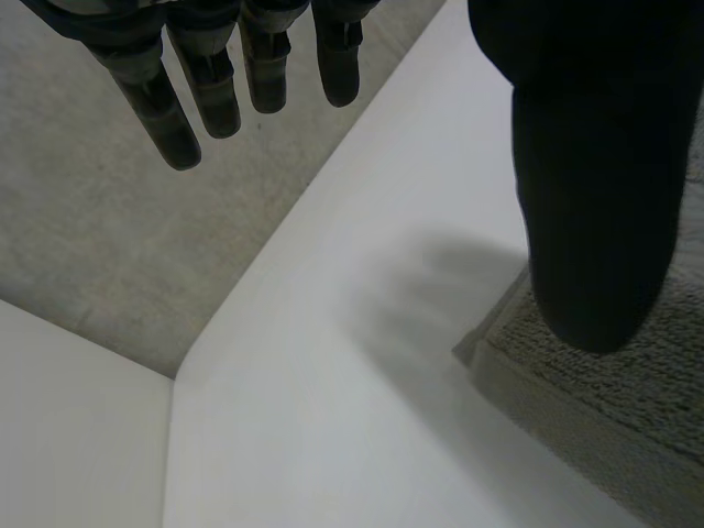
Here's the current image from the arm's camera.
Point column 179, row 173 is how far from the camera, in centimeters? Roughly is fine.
55

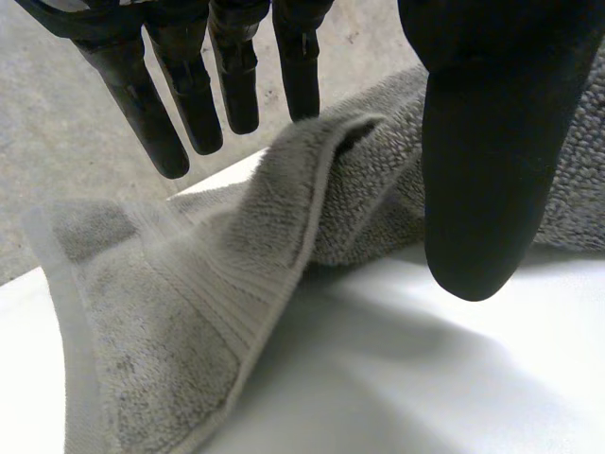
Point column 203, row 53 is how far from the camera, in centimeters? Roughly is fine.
55

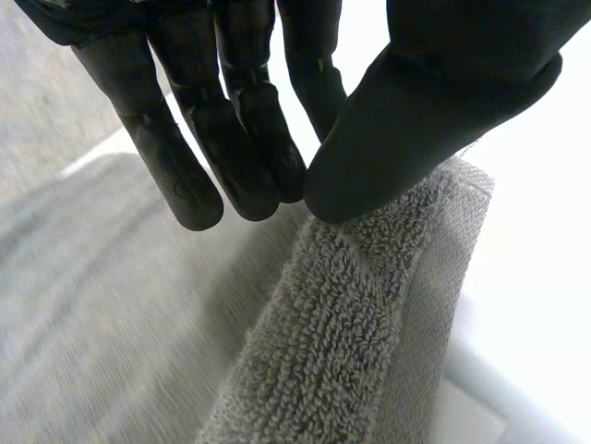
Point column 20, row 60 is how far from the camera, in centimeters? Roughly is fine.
55

